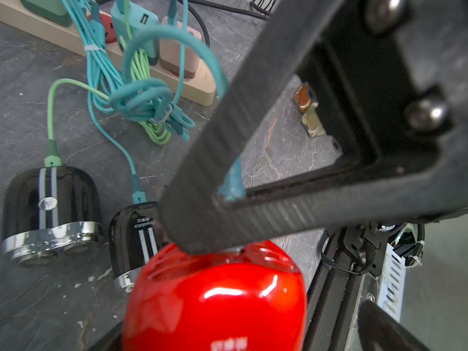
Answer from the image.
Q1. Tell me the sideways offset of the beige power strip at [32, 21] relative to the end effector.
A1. 24.5 cm left.

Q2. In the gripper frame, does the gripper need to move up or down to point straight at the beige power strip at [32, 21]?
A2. Up.

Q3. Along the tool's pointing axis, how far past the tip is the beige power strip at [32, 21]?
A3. Roughly 21.5 cm.

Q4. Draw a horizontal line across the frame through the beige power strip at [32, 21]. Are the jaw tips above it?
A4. No.

